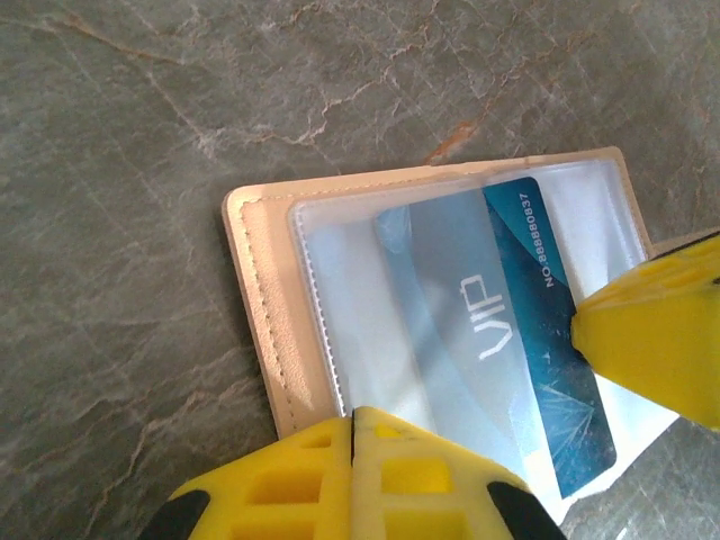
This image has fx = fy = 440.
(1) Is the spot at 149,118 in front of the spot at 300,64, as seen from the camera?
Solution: Yes
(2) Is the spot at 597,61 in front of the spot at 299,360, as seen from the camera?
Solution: No
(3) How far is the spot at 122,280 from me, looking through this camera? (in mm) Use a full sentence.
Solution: The camera is separated from the spot at 122,280 by 86 mm.
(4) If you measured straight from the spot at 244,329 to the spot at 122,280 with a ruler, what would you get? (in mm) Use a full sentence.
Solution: Between the spot at 244,329 and the spot at 122,280, the distance is 26 mm.
